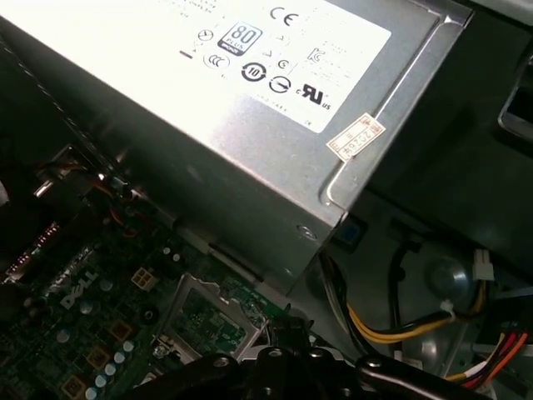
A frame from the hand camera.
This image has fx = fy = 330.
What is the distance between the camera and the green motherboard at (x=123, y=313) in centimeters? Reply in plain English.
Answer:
By my estimate, the green motherboard at (x=123, y=313) is 20.1 centimetres from the camera.
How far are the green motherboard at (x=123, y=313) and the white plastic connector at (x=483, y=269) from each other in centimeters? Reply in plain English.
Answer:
The vector from the green motherboard at (x=123, y=313) to the white plastic connector at (x=483, y=269) has a length of 22.9 centimetres.
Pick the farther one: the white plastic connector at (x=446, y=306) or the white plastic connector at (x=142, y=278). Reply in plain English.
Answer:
Of the pair the white plastic connector at (x=446, y=306) and the white plastic connector at (x=142, y=278), the one farther out is the white plastic connector at (x=142, y=278).
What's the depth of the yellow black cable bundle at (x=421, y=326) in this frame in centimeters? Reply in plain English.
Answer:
From the viewpoint of this photo, the yellow black cable bundle at (x=421, y=326) is 15.4 centimetres away.
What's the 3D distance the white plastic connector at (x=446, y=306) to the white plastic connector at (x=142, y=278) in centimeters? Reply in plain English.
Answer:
The Euclidean distance from the white plastic connector at (x=446, y=306) to the white plastic connector at (x=142, y=278) measures 16.8 centimetres.
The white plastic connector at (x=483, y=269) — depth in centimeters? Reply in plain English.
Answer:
The picture puts the white plastic connector at (x=483, y=269) at a depth of 20.9 centimetres.
